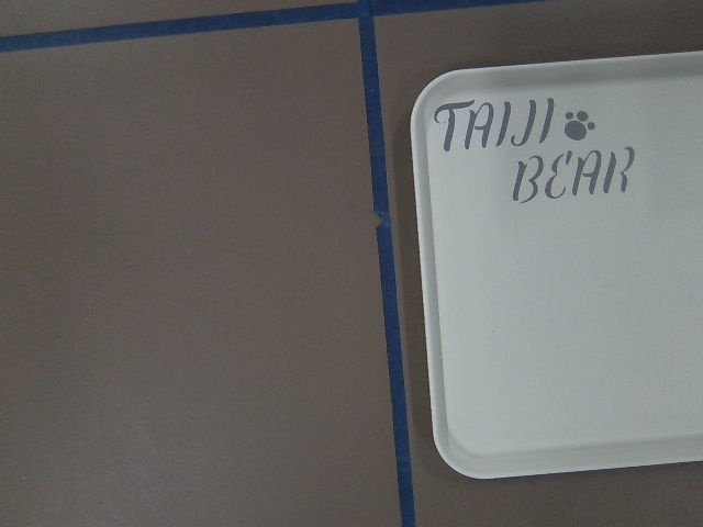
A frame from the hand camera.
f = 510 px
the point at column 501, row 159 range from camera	13.1 in
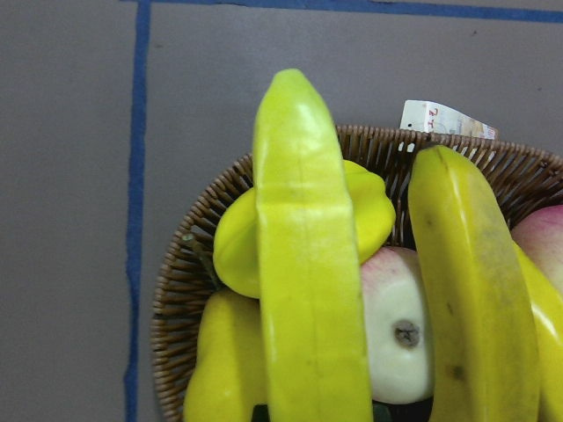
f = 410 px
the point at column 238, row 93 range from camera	11.1 in
